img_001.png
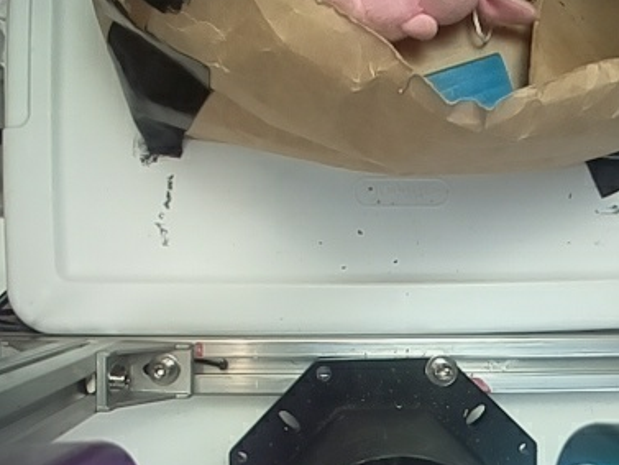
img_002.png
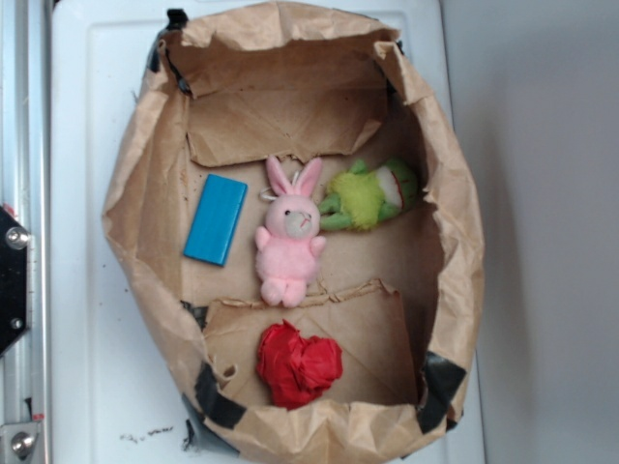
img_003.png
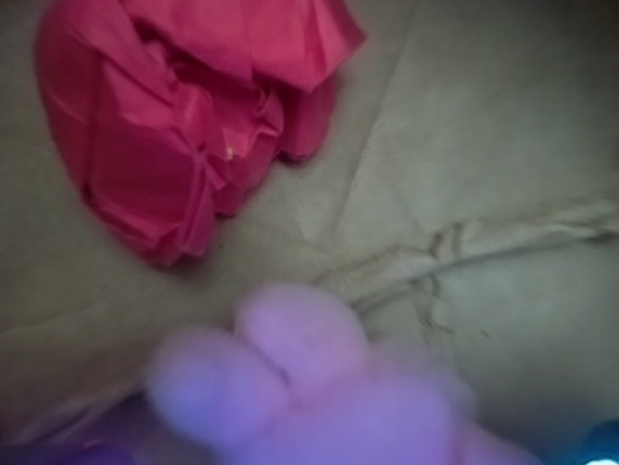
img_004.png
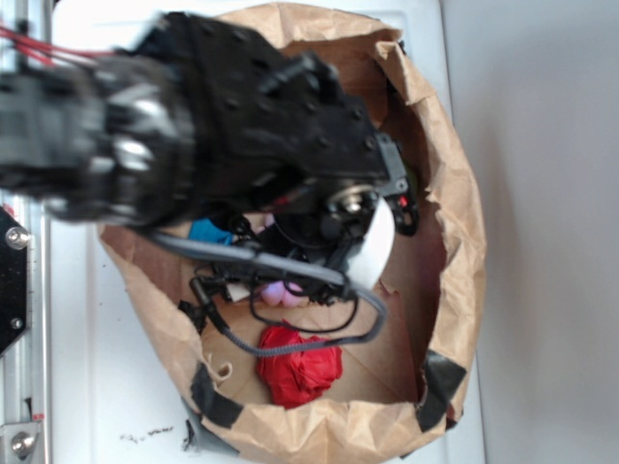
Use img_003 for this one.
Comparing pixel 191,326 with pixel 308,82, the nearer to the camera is pixel 308,82.
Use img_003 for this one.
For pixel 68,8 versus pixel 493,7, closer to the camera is pixel 68,8.
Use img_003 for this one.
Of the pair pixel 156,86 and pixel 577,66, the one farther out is pixel 577,66.
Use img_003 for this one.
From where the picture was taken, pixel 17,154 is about 12 cm away.
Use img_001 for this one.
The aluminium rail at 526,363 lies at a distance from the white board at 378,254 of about 10 cm.
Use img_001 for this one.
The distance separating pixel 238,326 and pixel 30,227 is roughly 13 cm.
